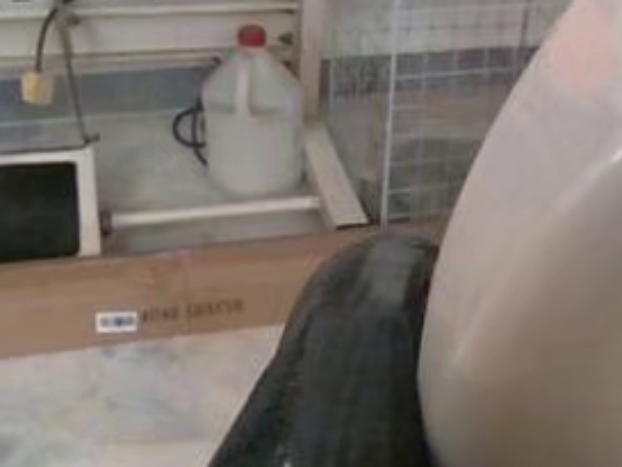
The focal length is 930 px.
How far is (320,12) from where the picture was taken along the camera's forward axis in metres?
1.40

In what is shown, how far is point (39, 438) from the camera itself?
3.519 ft

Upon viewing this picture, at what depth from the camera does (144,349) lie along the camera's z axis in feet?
3.90

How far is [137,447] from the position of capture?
105.9 centimetres

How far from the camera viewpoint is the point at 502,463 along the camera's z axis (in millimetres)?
60

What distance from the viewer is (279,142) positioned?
1.41 metres
